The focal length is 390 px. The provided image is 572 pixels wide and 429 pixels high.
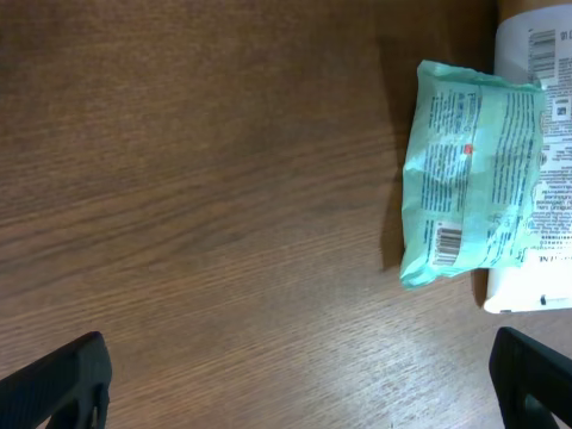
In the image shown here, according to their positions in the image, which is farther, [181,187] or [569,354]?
[569,354]

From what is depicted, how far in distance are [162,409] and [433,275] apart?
0.524 feet

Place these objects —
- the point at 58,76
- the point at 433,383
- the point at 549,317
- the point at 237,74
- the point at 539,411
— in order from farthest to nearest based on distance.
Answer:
the point at 549,317
the point at 433,383
the point at 237,74
the point at 58,76
the point at 539,411

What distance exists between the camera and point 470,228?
8.27 inches

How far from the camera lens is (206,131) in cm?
18.7

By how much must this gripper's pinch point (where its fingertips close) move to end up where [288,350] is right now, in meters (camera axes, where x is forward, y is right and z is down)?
(0.114, -0.001, 0.040)

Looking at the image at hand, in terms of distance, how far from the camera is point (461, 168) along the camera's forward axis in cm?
21.2

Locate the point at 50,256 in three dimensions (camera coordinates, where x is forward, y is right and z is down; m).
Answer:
(0.167, -0.099, 0.018)

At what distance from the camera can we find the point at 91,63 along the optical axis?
168 millimetres

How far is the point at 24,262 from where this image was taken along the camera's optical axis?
16.4 centimetres

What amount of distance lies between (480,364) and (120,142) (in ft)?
0.869

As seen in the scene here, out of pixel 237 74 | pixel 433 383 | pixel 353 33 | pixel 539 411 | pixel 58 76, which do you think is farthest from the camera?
pixel 433 383

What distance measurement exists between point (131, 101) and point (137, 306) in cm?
9.3

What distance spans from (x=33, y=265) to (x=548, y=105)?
0.280m

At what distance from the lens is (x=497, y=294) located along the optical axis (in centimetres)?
24.9

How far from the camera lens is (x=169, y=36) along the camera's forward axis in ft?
0.584

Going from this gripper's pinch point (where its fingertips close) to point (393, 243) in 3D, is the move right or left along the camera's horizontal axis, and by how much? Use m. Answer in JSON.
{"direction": "right", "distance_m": 0.061}

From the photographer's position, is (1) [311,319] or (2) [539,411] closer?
(2) [539,411]

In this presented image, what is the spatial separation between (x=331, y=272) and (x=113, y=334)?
0.370ft

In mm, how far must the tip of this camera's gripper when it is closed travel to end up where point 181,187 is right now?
113

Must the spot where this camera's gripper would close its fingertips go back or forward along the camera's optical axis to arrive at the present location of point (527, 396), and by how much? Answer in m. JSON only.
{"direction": "back", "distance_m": 0.017}

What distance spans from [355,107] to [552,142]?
0.122 metres

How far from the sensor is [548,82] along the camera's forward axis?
0.216 metres

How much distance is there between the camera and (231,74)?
0.189 meters

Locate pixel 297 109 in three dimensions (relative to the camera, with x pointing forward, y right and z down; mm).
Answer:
(202, 6, -55)

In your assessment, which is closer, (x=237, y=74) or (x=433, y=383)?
(x=237, y=74)

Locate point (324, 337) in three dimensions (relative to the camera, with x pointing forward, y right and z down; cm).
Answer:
(21.7, 2.2, 6.9)
